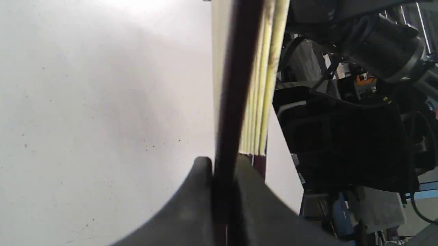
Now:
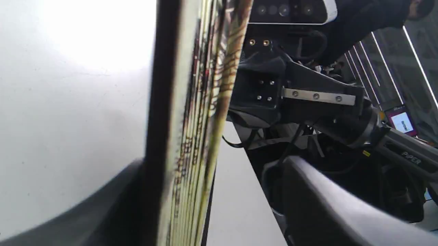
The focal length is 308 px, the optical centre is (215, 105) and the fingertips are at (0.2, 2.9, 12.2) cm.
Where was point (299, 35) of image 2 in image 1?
out of view
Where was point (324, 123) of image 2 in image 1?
[363, 53]
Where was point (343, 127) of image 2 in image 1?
[383, 59]
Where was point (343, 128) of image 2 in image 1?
[383, 59]
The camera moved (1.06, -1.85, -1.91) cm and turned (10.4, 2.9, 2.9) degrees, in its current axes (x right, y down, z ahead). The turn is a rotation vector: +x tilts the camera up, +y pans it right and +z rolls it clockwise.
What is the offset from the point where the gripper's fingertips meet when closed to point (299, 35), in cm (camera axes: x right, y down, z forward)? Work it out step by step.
Same point in image 1: out of view, so can't triangulate
Depth ≈ 26.1 cm
Right of the camera = (x - centre x) × depth / focal length = (299 - 215) × 26.1 / 308 = 7.1 cm
Down from the camera = (y - centre y) × depth / focal length = (35 - 105) × 26.1 / 308 = -5.9 cm
Offset = (right, down, depth) - fingertips = (7.1, -5.9, 26.1) - (0.2, 2.9, 12.2) = (6.9, -8.8, 13.9) cm
Between the fingers? no
